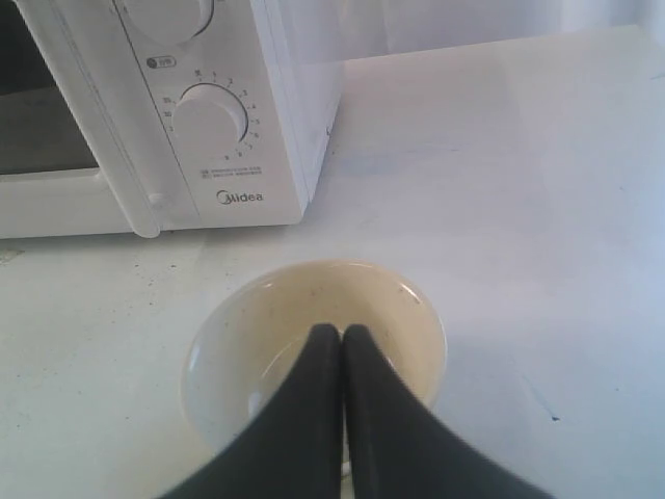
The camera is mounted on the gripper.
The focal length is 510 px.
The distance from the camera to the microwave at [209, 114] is 12.8 inches.
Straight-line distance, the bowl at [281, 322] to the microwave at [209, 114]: 5.4 inches.
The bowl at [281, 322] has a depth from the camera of 11.8 inches.
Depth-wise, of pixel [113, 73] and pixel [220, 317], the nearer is pixel [220, 317].
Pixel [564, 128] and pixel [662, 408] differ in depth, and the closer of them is pixel [662, 408].
